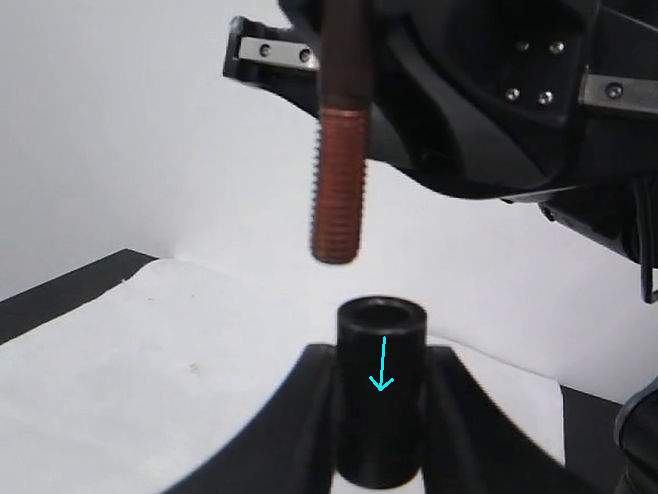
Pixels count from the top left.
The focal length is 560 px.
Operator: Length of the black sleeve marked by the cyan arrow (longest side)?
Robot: 0.04 m
